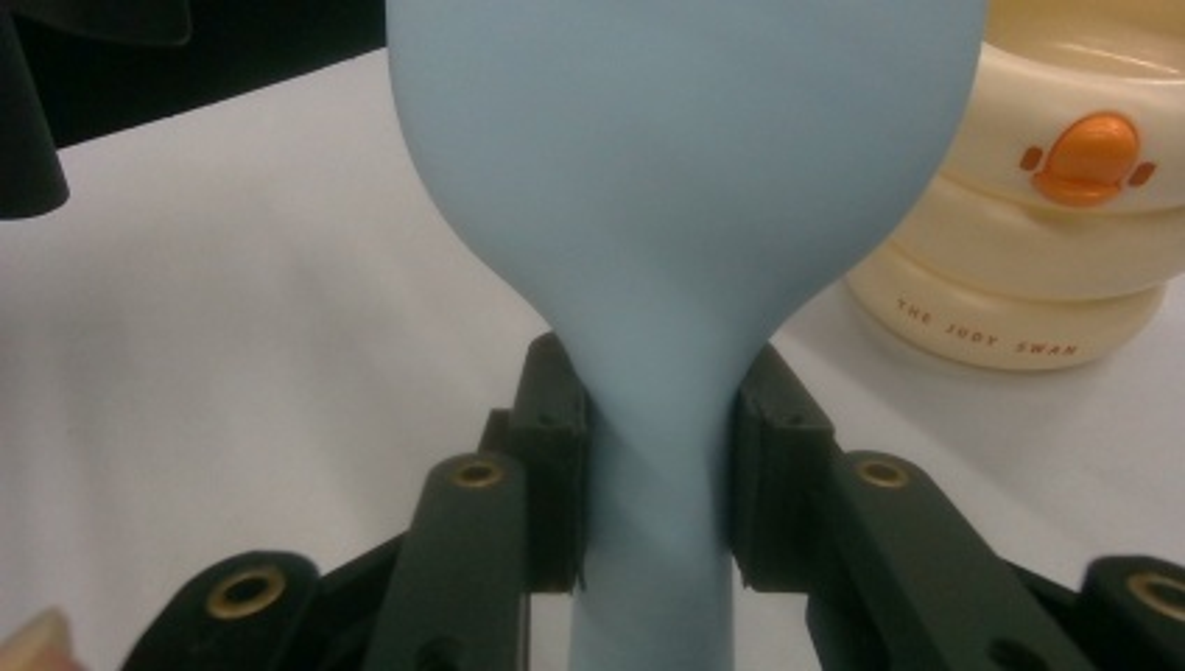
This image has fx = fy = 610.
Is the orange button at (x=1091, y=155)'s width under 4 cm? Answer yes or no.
Yes.
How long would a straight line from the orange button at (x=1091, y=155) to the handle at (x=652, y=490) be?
14.2 cm.
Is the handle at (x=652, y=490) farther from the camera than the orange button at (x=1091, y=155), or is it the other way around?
The orange button.
